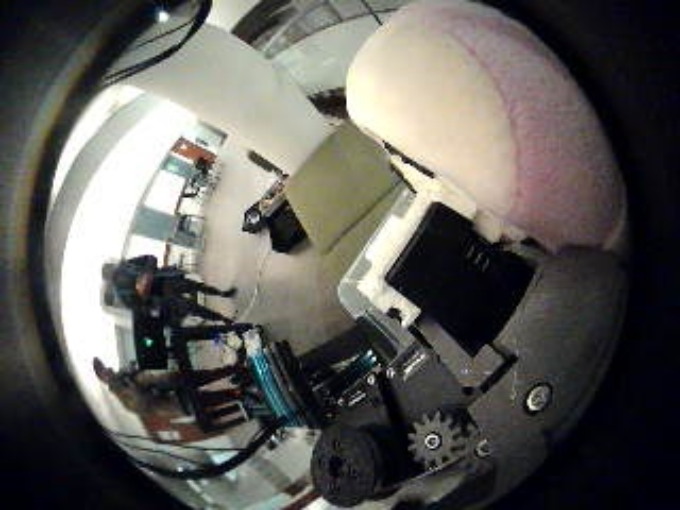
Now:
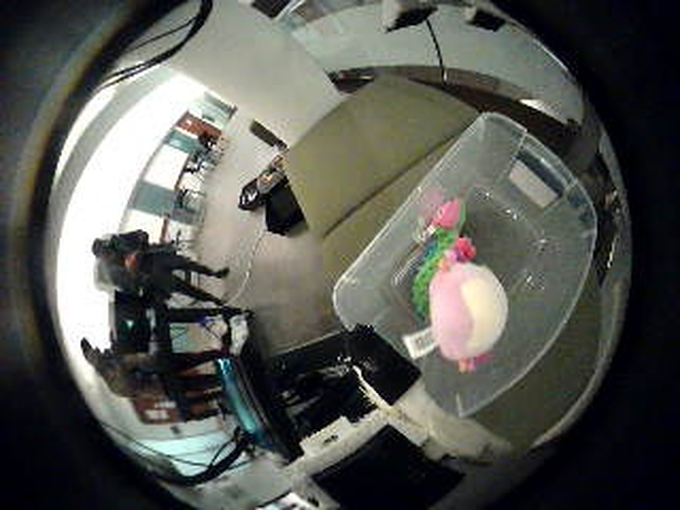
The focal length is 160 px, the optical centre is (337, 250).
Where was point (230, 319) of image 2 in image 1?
[243, 334]
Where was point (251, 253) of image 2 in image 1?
[258, 273]
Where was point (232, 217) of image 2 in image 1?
[235, 240]
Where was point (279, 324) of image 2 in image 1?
[290, 336]
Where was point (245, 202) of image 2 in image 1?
[248, 225]
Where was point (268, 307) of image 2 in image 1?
[279, 321]
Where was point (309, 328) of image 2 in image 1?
[319, 337]
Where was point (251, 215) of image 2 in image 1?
[254, 237]
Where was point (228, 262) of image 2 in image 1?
[235, 282]
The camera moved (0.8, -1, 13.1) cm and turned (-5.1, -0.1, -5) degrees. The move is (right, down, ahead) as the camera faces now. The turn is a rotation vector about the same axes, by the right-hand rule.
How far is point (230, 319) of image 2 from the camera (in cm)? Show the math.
Match in image 1: (243, 334)
Lens distortion: too large to triangulate
Estimated depth ≈ 111.8 cm
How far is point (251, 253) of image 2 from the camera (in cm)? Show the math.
Match in image 1: (258, 273)
Lens distortion: small
With the camera's turn undone = (258, 273) rotated by (5.1, 0.1, 5) degrees = (258, 252)
Parallax in x = 258 - 251 = 7 px, too small to triangulate
Estimated depth ≈ 157.5 cm
